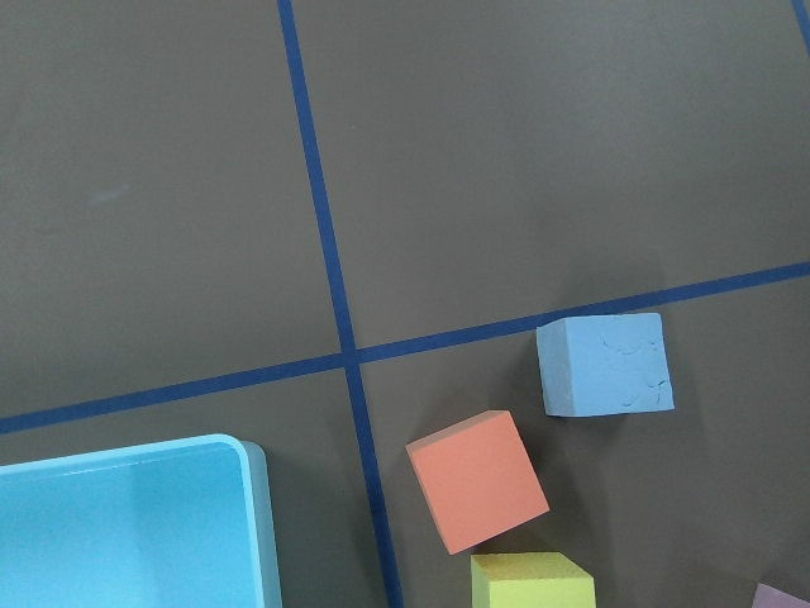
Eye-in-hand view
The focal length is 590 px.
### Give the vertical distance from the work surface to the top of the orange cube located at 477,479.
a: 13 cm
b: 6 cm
b

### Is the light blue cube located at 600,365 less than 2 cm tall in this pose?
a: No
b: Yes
a

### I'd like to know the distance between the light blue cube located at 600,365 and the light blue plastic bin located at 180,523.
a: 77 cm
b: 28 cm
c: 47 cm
b

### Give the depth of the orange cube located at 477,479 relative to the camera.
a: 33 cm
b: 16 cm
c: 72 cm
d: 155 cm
a

